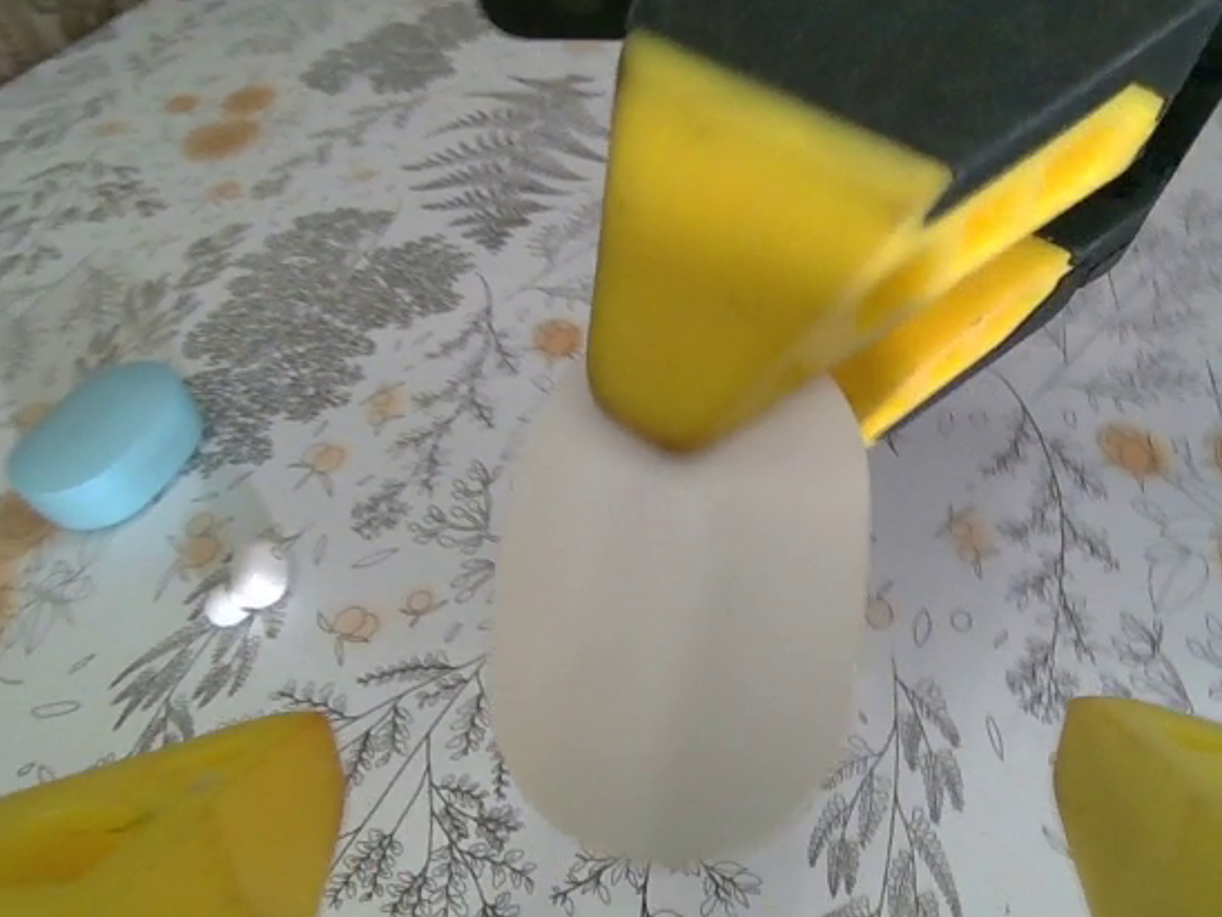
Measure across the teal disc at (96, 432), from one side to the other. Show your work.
Actual size ≈ 4.5 cm
Edge pixels: (64, 397), (157, 496)
Size in pixels = √((157 − 64)² + (496 − 397)²) = 136 px
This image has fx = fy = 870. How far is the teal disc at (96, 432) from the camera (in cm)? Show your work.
Depth = focal length × actual size ÷ size in pixels = 870 × 4.5 ÷ 136 = 28.8 cm
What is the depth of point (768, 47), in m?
0.078
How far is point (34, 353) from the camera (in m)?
0.339
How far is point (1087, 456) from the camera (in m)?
0.279
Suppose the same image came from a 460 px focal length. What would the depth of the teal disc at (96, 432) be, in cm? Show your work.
Depth = focal length × actual size ÷ size in pixels = 460 × 4.5 ÷ 136 = 15.2 cm
